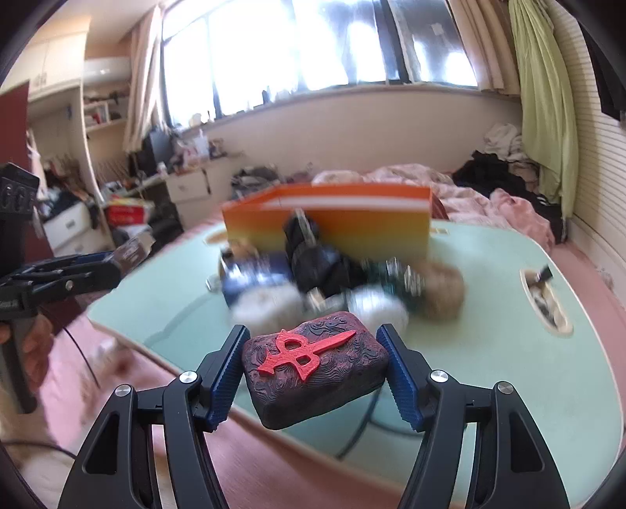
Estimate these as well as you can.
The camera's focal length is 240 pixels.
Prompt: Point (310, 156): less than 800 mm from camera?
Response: nope

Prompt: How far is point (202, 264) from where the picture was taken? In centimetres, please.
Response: roughly 31.5 cm

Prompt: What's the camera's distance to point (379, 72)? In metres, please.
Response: roughly 1.049 m

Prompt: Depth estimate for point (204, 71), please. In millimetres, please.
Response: roughly 1290 mm

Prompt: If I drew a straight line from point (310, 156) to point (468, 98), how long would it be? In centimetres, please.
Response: roughly 101.5 cm

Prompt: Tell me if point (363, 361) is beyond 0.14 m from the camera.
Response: nope

